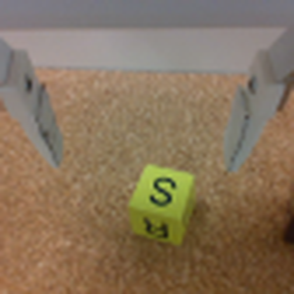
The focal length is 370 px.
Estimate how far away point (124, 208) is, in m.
0.261
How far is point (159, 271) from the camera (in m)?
0.230
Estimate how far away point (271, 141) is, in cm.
29.6
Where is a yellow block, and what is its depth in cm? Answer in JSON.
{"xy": [162, 204], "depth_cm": 22.3}
